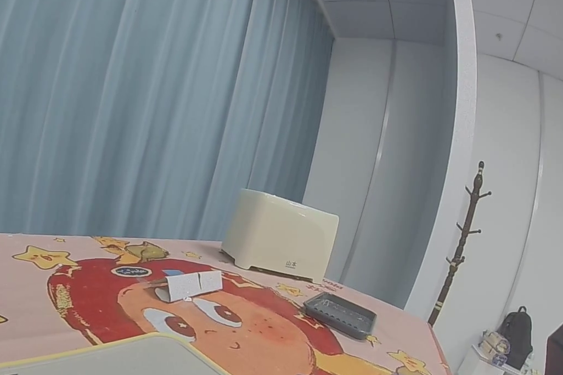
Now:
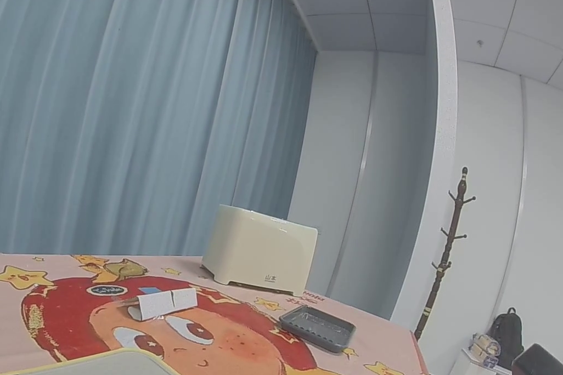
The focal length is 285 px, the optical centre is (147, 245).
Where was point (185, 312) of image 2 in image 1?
[211, 295]
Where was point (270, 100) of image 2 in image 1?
[286, 86]
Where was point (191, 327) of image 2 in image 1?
[218, 309]
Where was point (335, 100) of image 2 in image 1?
[351, 88]
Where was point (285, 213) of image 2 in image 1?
[298, 201]
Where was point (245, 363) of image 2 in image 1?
[275, 346]
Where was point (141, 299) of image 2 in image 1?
[169, 280]
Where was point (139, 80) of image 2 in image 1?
[156, 63]
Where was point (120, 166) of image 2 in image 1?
[137, 149]
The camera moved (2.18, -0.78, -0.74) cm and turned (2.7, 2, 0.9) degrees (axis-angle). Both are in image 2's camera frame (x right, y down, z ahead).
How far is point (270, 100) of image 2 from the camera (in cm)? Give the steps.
Same point in image 1: (286, 86)
Lens distortion: too large to triangulate
Depth by eye: about 188.6 cm
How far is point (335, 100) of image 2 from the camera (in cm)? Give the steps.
Same point in image 1: (351, 88)
Lens distortion: too large to triangulate
Depth by eye: about 227.5 cm
